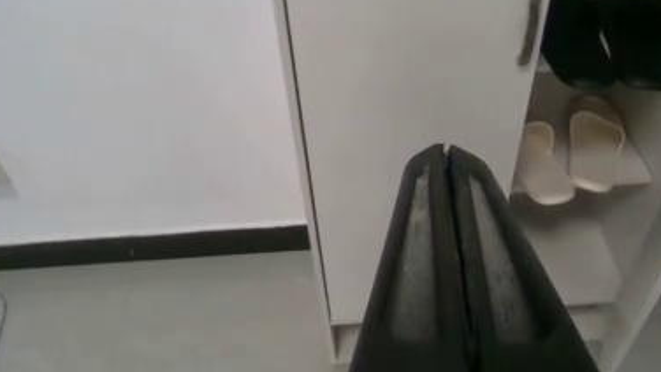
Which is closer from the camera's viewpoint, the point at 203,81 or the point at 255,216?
the point at 203,81

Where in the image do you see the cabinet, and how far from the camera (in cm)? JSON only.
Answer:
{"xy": [419, 60], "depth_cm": 62.4}

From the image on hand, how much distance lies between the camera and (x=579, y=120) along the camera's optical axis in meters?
0.947

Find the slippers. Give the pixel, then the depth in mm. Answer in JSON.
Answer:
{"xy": [610, 34], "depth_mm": 762}

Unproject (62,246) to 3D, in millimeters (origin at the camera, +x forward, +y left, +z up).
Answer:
(1301, 568, -129)

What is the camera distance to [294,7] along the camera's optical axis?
0.573 m

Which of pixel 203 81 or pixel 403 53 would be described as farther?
pixel 203 81

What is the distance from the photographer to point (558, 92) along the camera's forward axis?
101.8cm

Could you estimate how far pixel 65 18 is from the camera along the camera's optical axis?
93.5cm

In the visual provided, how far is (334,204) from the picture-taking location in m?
0.784

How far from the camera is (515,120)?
2.260 ft

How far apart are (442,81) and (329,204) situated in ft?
0.772

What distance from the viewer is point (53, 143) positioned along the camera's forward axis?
1109 millimetres

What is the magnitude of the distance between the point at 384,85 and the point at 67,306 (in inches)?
37.62

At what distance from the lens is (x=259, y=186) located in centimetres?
120.0

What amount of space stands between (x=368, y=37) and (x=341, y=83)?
64mm

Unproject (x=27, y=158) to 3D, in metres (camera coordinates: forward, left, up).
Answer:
(1.135, 0.557, 0.051)

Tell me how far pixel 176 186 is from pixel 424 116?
2.179 ft

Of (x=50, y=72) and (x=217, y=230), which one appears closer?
(x=50, y=72)
